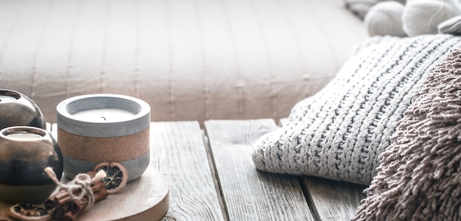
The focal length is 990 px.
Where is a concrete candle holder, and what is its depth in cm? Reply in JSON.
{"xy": [104, 132], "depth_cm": 104.5}
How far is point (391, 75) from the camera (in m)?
1.217
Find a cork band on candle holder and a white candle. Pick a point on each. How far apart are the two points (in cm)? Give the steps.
Cork band on candle holder: pixel (104, 146), depth ≈ 105.3 cm
White candle: pixel (104, 115), depth ≈ 109.1 cm
Gap in the image plane ≈ 3.4 cm
Depth gap = 109.1 - 105.3 = 3.8 cm
Straight-line distance = sqrt(gap in the image plane^2 + depth gap^2) = sqrt(3.4^2 + 3.8^2) = 5.1 cm
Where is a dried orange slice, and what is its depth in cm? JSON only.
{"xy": [113, 176], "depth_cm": 106.3}
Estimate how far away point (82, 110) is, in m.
1.102
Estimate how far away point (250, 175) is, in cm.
120.4
